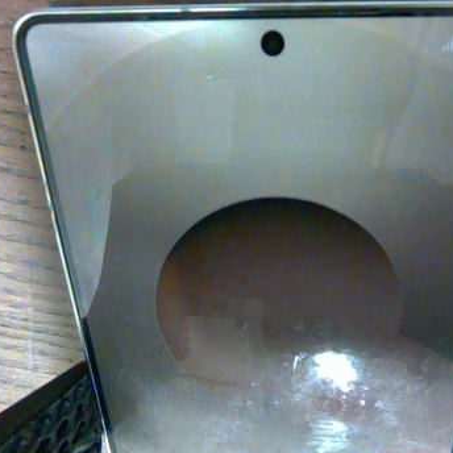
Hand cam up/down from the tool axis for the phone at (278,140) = up
